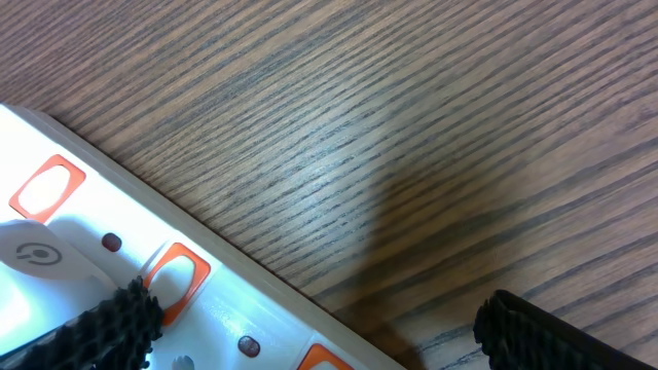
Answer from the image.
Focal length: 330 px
left/right distance from the fingertips to the orange rocker located at (175, 280)

Estimate: 4.6 cm to the left.

If we only count the gripper's forward direction, how far is the orange rocker located at (175, 280) from the fingertips?

Close to 0.7 cm.

